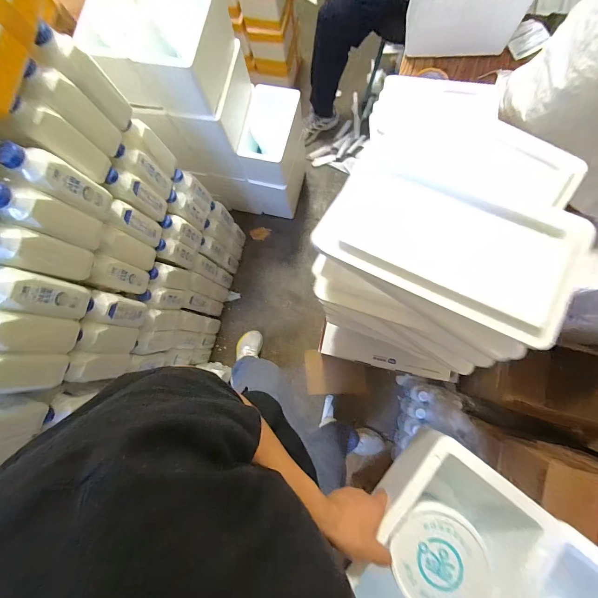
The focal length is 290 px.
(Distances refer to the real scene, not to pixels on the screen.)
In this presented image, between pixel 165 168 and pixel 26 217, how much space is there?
413mm

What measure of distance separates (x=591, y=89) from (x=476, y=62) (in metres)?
0.412

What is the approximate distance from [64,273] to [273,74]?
4.414 ft

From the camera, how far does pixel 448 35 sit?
79.0 cm

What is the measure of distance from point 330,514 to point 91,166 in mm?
784

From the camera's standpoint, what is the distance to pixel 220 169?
3.675 ft

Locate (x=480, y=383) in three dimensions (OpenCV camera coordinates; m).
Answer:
(0.732, 0.340, 1.182)

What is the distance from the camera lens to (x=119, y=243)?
714 mm

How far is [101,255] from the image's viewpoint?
0.673m

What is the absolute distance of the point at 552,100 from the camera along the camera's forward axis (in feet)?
2.031

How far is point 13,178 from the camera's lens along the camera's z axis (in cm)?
49.1

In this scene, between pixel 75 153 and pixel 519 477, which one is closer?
pixel 75 153

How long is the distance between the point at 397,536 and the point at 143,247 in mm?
825

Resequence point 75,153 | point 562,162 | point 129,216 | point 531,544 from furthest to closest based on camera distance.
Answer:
point 129,216 > point 75,153 > point 562,162 > point 531,544

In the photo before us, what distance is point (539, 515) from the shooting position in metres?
0.365

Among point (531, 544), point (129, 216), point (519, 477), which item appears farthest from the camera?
point (519, 477)

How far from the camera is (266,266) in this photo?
4.640 ft

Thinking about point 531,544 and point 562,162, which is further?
point 562,162

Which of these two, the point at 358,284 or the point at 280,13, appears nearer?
the point at 358,284

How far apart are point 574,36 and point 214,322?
1339 mm

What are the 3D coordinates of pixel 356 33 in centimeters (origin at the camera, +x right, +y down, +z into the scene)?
(22.2, -102.9, 113.6)

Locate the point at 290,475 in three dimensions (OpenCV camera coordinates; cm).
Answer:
(-1.0, 21.1, 35.0)

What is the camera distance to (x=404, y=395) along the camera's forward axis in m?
1.276
